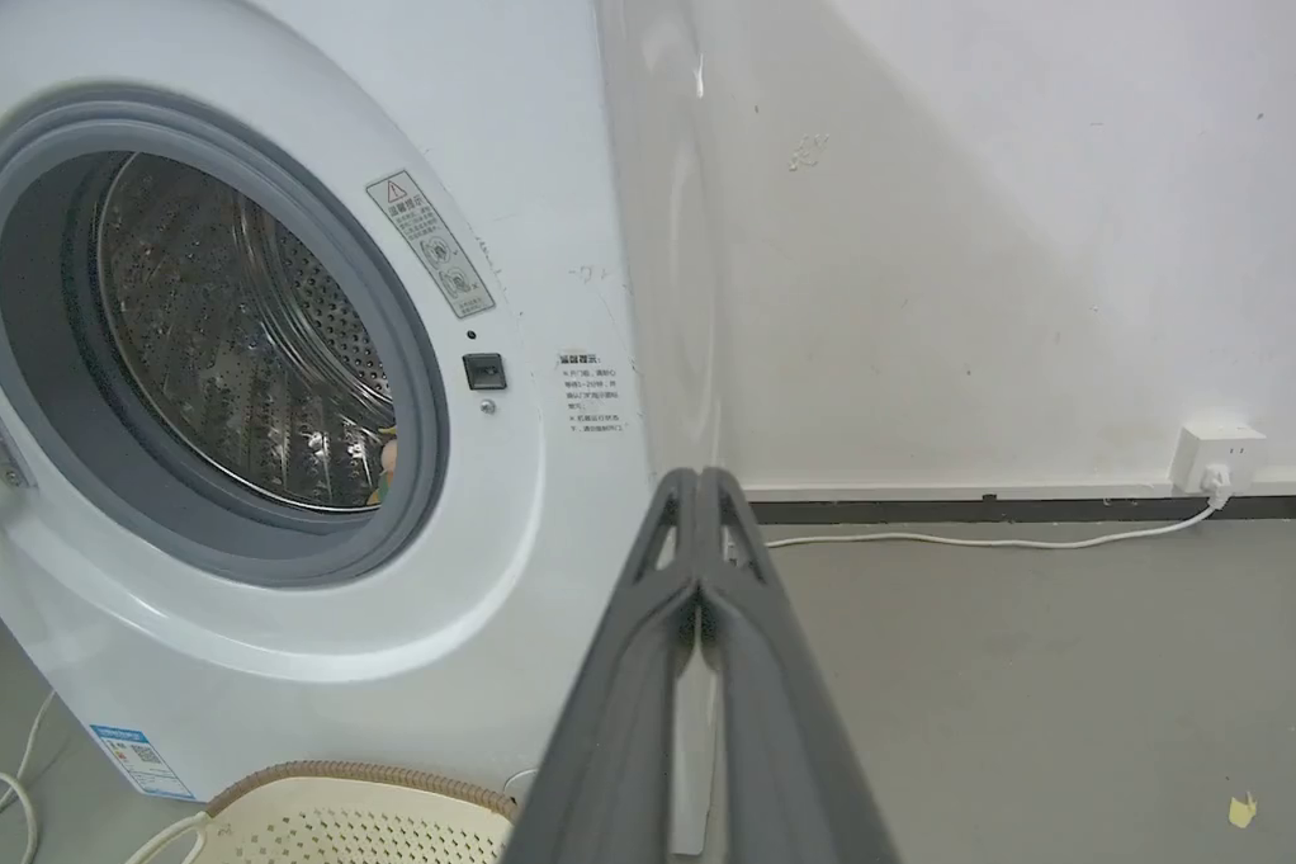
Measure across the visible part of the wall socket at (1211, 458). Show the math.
True span ≈ 11.6 cm
Edge pixels: (1174, 458), (1264, 458)
Apparent span = 1264 - 1174 = 90 px
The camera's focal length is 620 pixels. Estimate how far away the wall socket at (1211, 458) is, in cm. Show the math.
Depth = focal length · true span / apparent span = 620 · 11.6 / 90 = 79.9 cm
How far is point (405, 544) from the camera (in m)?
0.444
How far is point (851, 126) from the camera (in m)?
0.747
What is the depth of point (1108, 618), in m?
0.772
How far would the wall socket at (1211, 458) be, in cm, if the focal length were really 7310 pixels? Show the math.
Depth = focal length · true span / apparent span = 7310 · 11.6 / 90 = 942.2 cm
